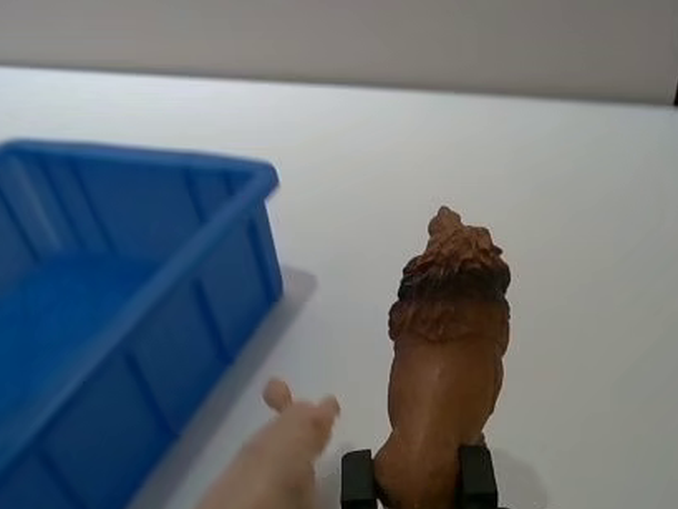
Which of the brown lion doll at (x=445, y=352) or the blue box at (x=227, y=294) is the shorter distance from the camera? Use a full sentence.

In this photo, of the brown lion doll at (x=445, y=352) and the blue box at (x=227, y=294), the one closer to the camera is the brown lion doll.

Which of the surface at (x=121, y=158) or the surface at (x=224, y=116) is the shorter distance from the camera? Use a full sentence.

In this photo, of the surface at (x=121, y=158) and the surface at (x=224, y=116), the one closer to the camera is the surface at (x=121, y=158).

Which of the surface at (x=658, y=418) or the surface at (x=390, y=82) is the shorter distance from the camera? Use a full sentence.

In this photo, of the surface at (x=658, y=418) and the surface at (x=390, y=82), the one closer to the camera is the surface at (x=658, y=418).

Which of the surface at (x=279, y=247) or the surface at (x=179, y=375) is the shorter distance from the camera? Use a full sentence.

In this photo, of the surface at (x=279, y=247) and the surface at (x=179, y=375), the one closer to the camera is the surface at (x=179, y=375).

Depth of the surface at (x=597, y=368) from the viewer? Use a full sentence.

Relative to the camera, the surface at (x=597, y=368) sits at a depth of 285 mm.

What's the length of the vector from the blue box at (x=227, y=294) to the surface at (x=179, y=375)? Use a full sentence.

A straight line from the blue box at (x=227, y=294) to the surface at (x=179, y=375) would be 45 mm long.

